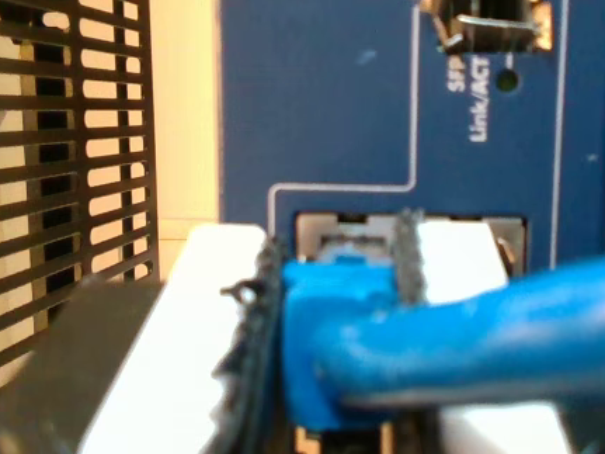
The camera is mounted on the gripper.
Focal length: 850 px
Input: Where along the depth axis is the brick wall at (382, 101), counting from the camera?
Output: I can't answer that: there isn't a brick wall in the photo.
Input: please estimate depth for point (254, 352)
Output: Roughly 80 mm
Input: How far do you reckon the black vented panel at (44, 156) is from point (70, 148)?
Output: Roughly 26 mm
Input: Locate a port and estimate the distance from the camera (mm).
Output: (354, 234), 97 mm
